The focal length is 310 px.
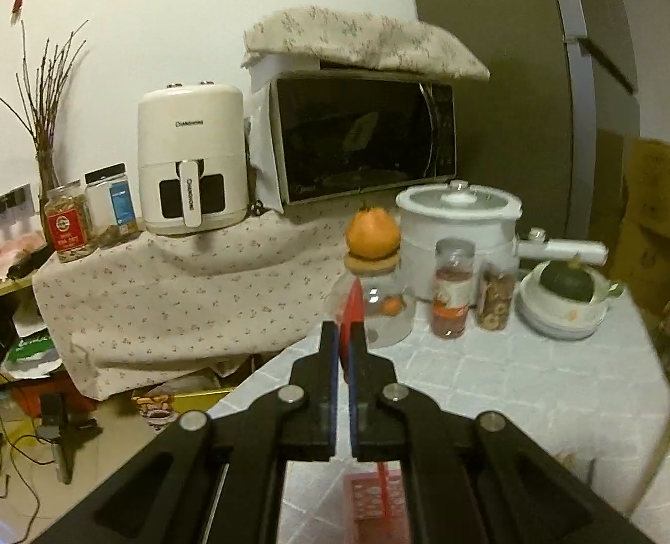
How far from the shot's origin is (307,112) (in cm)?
51.9

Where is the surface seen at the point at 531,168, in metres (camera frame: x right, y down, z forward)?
(0.523, -0.268, 0.680)

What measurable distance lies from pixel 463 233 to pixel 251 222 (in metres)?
0.40

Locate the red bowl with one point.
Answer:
[355, 304]

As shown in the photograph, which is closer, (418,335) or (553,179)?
(418,335)

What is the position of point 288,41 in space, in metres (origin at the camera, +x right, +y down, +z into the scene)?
(-0.079, -0.375, 0.408)

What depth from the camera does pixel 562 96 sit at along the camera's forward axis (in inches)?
20.48

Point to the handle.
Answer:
(384, 490)

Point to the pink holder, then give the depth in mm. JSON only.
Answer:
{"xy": [379, 518], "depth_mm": 166}

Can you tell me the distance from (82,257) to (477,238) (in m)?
0.72

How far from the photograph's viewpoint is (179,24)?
58.0 cm

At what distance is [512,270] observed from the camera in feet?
1.39

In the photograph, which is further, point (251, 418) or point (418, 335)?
point (418, 335)

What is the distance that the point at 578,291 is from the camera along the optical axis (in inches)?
14.59

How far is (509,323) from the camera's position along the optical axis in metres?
0.47

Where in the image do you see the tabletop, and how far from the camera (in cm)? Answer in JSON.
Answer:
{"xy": [534, 391], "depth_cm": 33.1}

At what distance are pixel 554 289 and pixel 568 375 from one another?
134 mm

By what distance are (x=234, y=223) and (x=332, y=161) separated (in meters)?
0.23

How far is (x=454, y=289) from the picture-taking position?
0.42 meters

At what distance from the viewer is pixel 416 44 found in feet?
1.77

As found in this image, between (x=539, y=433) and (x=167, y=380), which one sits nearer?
(x=539, y=433)
